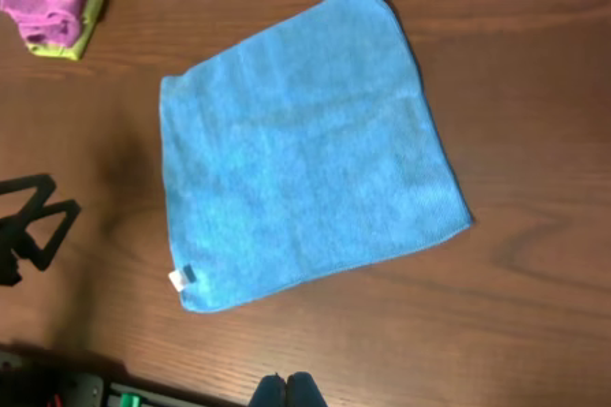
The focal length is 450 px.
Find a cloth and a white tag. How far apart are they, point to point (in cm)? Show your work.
Cloth: pixel (313, 191), depth ≈ 45.1 cm
White tag: pixel (179, 279), depth ≈ 48.3 cm
Offset in the image plane ≈ 17.0 cm
Depth offset = 48.3 − 45.1 = 3.2 cm
Distance = √(offset in the image plane² + depth offset²) = √(17.0² + 3.2²) = 17.3 cm
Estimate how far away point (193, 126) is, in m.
0.523
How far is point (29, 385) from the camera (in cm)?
47.7
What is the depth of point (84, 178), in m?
0.580
